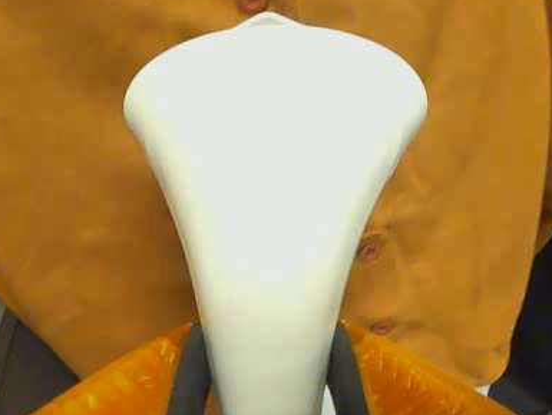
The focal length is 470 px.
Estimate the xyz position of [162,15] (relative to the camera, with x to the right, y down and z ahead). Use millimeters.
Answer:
(-58, -110, 213)

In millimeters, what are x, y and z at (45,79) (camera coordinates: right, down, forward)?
(-125, -74, 222)

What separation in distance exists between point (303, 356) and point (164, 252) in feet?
0.538

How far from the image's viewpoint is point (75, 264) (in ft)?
0.890

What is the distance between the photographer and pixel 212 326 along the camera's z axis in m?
0.133

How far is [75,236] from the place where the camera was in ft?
0.867

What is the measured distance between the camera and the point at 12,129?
23.2cm

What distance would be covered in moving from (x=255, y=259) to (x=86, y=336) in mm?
215

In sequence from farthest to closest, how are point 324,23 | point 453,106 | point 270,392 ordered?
point 453,106
point 324,23
point 270,392

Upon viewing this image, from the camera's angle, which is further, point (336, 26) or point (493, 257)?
point (493, 257)

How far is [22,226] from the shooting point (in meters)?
0.255

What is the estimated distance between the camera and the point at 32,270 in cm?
26.5

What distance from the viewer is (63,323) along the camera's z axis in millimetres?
283

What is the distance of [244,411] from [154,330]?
188mm

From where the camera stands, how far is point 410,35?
0.760 feet

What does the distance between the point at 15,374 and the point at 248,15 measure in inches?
11.14

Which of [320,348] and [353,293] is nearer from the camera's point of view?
[320,348]

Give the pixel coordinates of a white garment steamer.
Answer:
(274, 167)

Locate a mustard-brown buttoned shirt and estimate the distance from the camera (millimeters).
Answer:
(60, 9), 204 millimeters
